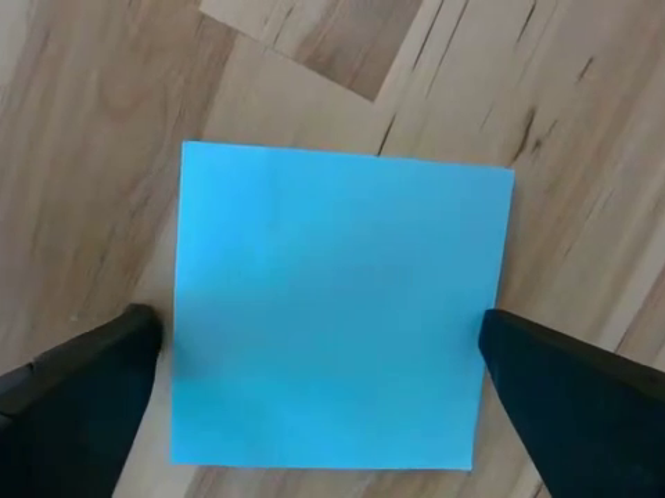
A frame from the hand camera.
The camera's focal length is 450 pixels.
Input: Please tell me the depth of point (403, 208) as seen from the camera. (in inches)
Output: It's roughly 4.0in from the lens.
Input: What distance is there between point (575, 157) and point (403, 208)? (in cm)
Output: Estimated: 4.3cm.
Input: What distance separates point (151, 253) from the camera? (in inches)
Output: Roughly 3.8in from the viewpoint.
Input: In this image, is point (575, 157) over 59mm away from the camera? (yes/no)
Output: yes
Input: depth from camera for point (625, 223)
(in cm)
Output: Point (625, 223) sits about 11.5cm away.
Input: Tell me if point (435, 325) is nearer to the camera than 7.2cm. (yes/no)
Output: no
